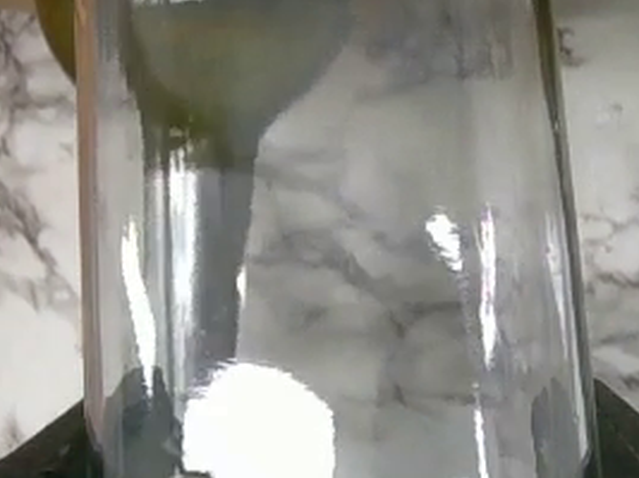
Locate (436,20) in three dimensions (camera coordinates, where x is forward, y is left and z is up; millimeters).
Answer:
(127, -15, 27)

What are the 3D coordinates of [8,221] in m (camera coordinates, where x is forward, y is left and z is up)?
(0.395, 0.114, 0.006)

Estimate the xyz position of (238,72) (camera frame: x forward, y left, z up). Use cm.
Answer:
(12.2, 0.9, 1.9)

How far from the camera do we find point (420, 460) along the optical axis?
0.383 ft

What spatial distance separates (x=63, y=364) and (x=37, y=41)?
120mm

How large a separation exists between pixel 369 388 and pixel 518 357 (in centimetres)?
2.0

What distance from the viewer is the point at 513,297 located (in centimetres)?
12.5

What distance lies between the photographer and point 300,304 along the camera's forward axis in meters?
0.118

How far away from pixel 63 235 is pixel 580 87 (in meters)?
0.194

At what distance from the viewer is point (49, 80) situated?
39.1cm

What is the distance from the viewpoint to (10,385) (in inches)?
15.23

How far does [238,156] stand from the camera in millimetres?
120

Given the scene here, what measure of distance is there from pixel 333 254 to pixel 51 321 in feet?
0.910

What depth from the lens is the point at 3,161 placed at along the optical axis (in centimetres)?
40.0

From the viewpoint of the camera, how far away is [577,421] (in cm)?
12.6

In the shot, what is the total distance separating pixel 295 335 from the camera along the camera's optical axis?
117 millimetres
